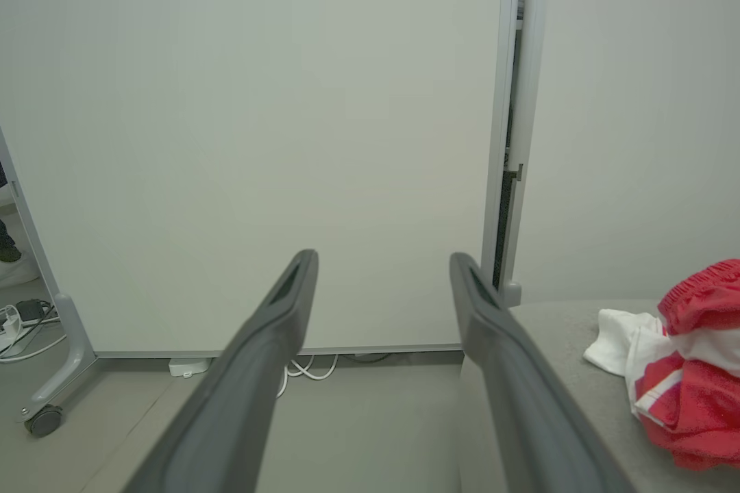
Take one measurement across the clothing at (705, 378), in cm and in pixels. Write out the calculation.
Physical span ≈ 13.9 cm
Edge pixels: (705, 268), (705, 469)
Span in pixels = 469 − 268 = 201 px
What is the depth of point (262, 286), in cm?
74.5
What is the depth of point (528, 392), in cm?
6.2
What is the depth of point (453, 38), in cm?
57.0
